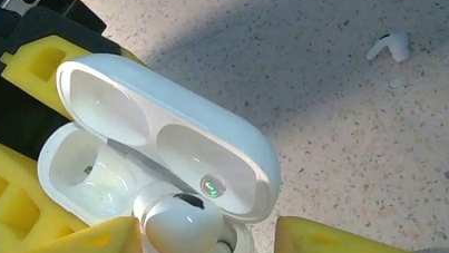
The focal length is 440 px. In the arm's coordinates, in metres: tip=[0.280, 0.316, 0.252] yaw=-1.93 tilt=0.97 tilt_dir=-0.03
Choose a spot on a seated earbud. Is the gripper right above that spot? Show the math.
Seated earbud: at (183, 234)
Spot straight below the gripper: (237, 244)
Error right in the image ≈ -0.009 m
Error up in the image ≈ 0.001 m
Image right, in the arm's axes = (cos(yaw), sin(yaw)) = (cos(-1.93), sin(-1.93)) = (-0.352, -0.936)
Image up, in the arm's axes = (-sin(yaw), cos(yaw)) = (0.936, -0.352)
Move = error right × image right + error up × image up = -0.009 × (-0.352, -0.936) + 0.001 × (0.936, -0.352) = (0.004, 0.008) m
Target = tip + move = (0.280, 0.316) + (0.004, 0.008) = (0.284, 0.324) m
Length of the move = √(0.004² + 0.008²) = 0.009 m
Lined up (within 0.02 m)? 0.009 < 0.02, so yes
